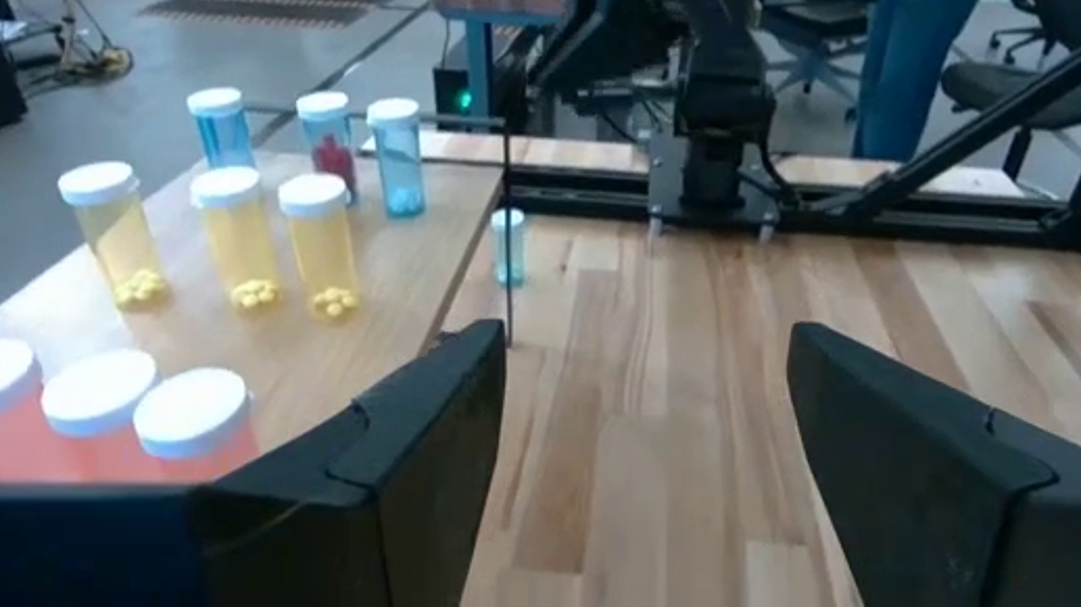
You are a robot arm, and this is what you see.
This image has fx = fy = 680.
Suppose the image is mirrored top-to-bottom; is the white-capped pink bottle at (193, 411) then positioned lower in it than the yellow medicine bottle at (226, 188)?
no
Moving straight at a fixed speed, which of the white-capped pink bottle at (193, 411) or the yellow medicine bottle at (226, 188) would take the camera more seconds to touch?
the yellow medicine bottle
Using a camera frame where z increases straight out from the lens, is the z value of the white-capped pink bottle at (193, 411) smaller than that of the yellow medicine bottle at (226, 188)?
yes
Scanning this photo from top to bottom, which of the white-capped pink bottle at (193, 411) or the yellow medicine bottle at (226, 188) do you reach last?
the white-capped pink bottle
